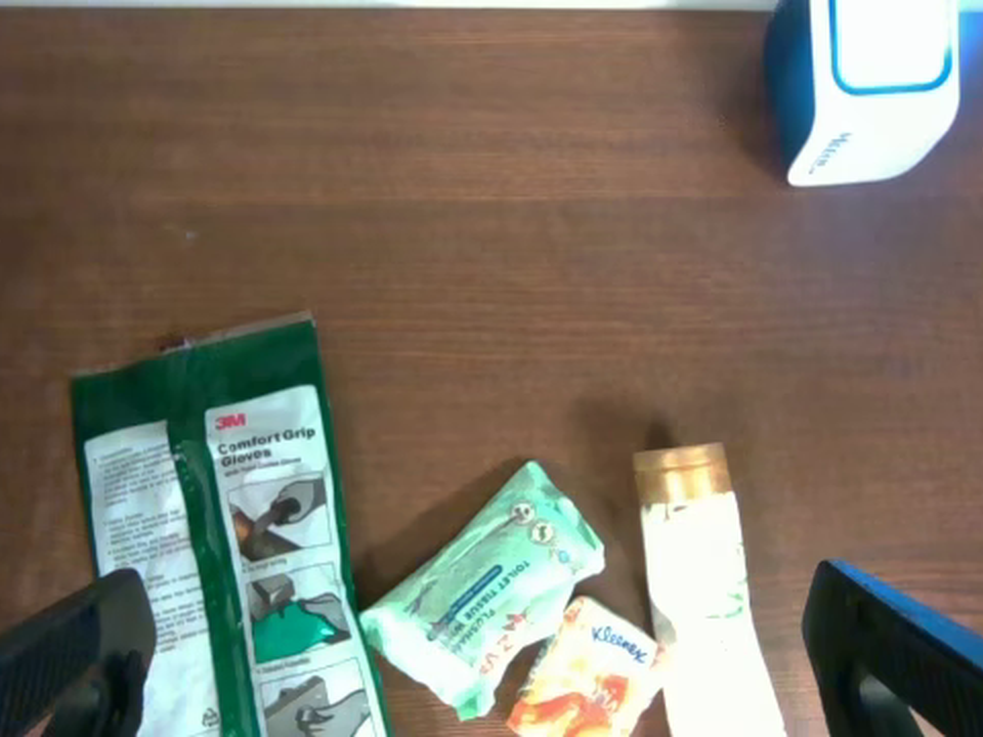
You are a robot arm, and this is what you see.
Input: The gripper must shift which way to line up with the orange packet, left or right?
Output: right
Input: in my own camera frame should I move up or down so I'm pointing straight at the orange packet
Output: down
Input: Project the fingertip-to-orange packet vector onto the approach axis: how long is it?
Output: around 5.9 in
